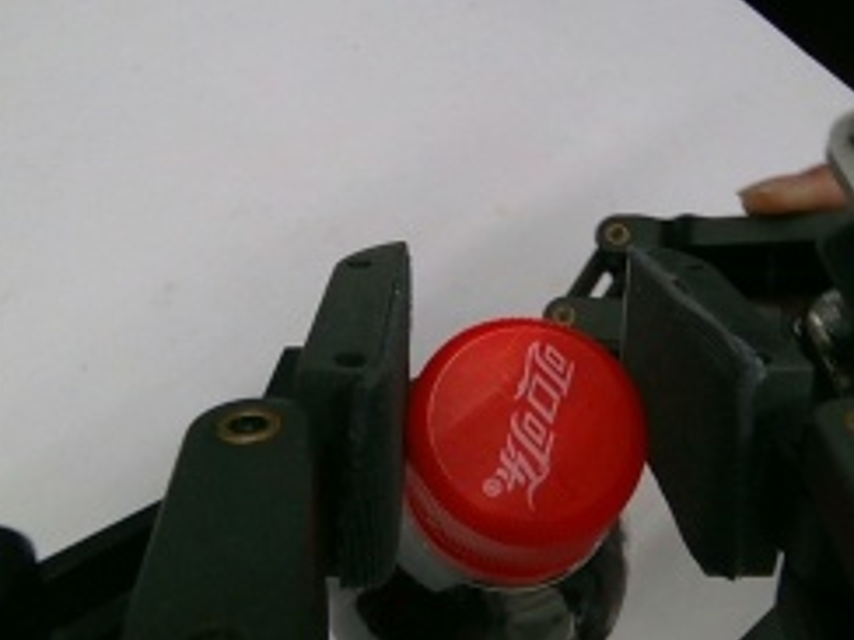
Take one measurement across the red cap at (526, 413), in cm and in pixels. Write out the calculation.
True span ≈ 3.4 cm
Edge pixels: (526, 320), (526, 585)
Span in the image = 585 - 320 = 265 px
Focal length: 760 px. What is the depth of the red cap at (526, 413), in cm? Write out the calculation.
Distance = focal length × true span / span in the image = 760 × 3.4 / 265 = 9.8 cm
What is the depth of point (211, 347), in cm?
29.8
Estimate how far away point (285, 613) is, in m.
0.05
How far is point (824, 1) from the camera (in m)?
0.57
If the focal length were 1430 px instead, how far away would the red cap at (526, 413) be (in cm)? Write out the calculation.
Distance = focal length × true span / span in the image = 1430 × 3.4 / 265 = 18.3 cm
